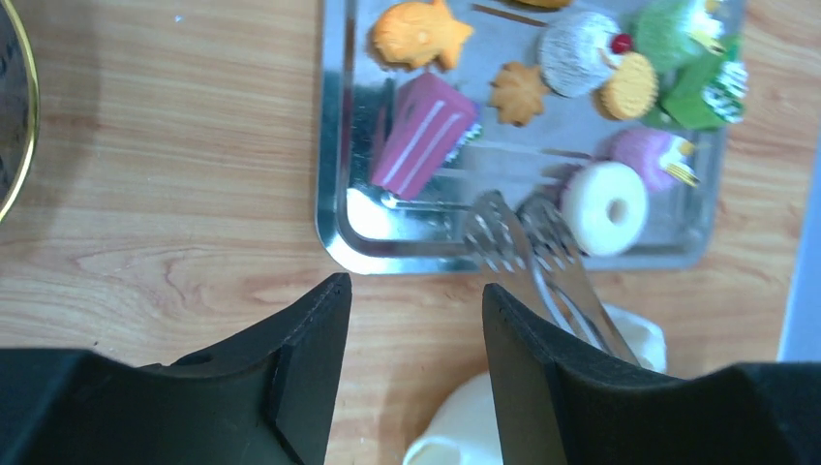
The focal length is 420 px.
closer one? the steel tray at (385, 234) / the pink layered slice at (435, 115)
the pink layered slice
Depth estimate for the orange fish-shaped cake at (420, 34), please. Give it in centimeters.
about 24.2 cm
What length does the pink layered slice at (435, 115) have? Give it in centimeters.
about 6.9 cm
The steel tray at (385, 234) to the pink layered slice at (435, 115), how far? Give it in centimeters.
about 8.1 cm
